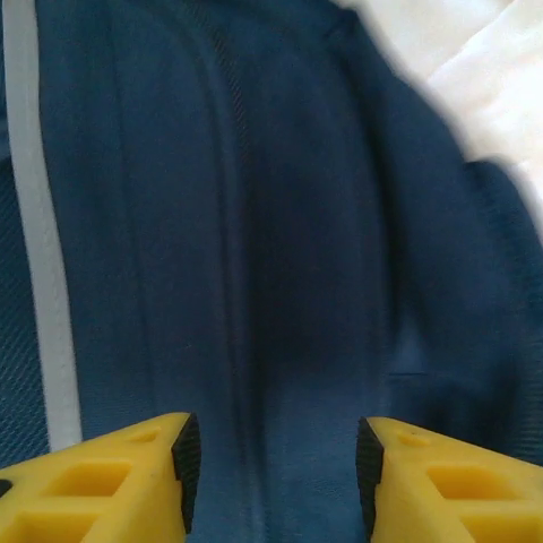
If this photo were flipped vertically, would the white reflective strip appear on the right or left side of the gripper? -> Left.
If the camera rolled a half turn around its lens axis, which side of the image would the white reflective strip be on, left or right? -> Right.
